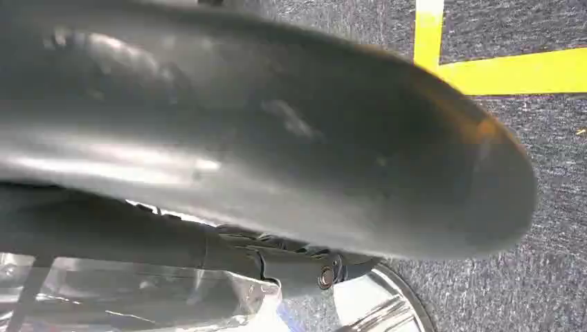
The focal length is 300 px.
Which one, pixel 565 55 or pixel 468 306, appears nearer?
pixel 565 55

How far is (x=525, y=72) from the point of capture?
35.9cm

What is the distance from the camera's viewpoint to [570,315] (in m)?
0.37

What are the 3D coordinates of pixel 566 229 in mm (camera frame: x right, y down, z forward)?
(327, 73, 356)

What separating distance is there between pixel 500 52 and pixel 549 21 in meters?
0.05

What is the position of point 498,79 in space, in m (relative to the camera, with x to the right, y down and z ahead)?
(0.264, -0.115, 0.383)

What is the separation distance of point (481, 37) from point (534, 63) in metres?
0.07

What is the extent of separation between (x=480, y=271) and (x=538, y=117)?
0.781 feet

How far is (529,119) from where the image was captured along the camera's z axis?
0.36 m

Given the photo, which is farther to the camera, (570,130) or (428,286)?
(428,286)

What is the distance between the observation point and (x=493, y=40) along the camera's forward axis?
380mm

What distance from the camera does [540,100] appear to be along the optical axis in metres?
0.35

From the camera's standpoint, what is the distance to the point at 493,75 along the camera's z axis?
387 mm

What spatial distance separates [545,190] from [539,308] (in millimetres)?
164

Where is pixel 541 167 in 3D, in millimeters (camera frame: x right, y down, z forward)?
(303, -1, 363)

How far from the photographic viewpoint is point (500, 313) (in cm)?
44.0

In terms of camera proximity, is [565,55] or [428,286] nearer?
[565,55]

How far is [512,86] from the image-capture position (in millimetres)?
372

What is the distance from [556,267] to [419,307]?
24.0cm

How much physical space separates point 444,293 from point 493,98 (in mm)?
329

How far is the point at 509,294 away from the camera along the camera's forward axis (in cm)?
42.4
